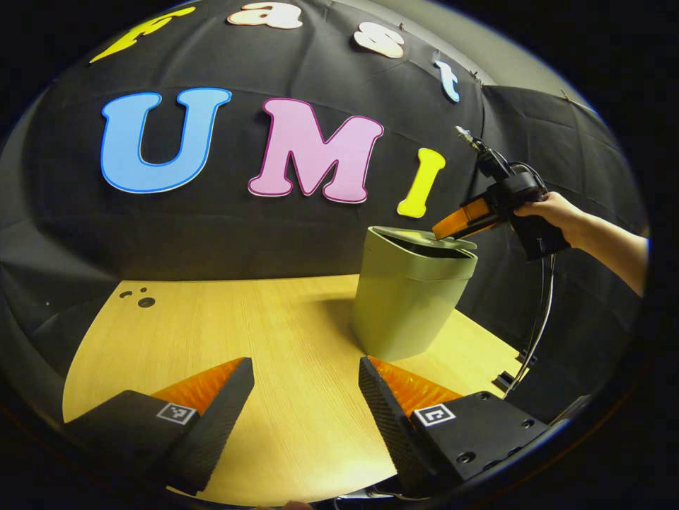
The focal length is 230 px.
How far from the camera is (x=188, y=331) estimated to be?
0.402 m

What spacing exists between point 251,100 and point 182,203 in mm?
341

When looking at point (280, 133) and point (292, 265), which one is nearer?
point (280, 133)

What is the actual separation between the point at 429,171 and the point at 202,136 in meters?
0.752

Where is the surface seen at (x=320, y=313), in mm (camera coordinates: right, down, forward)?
(-50, 179, 591)

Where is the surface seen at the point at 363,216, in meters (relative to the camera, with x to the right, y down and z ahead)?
(0.078, -0.139, 0.713)

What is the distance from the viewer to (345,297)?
0.699 metres

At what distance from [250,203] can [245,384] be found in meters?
0.520

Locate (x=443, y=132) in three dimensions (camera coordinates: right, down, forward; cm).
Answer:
(43.4, -54.3, 71.1)

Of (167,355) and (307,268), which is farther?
(307,268)

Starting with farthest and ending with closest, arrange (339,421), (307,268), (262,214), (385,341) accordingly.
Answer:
1. (307,268)
2. (262,214)
3. (385,341)
4. (339,421)

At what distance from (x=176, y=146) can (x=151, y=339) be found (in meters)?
0.504

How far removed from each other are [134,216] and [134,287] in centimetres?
26.4

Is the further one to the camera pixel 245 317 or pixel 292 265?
pixel 292 265

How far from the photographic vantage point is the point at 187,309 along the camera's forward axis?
47.3 cm

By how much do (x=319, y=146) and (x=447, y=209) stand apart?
631 millimetres

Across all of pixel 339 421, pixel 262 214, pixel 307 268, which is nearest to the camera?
pixel 339 421

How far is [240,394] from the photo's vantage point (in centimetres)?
10.0

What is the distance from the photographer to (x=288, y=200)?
585mm

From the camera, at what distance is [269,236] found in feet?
2.014

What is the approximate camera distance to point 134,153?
296 mm

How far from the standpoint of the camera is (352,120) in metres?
0.542

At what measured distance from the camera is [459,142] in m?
0.767
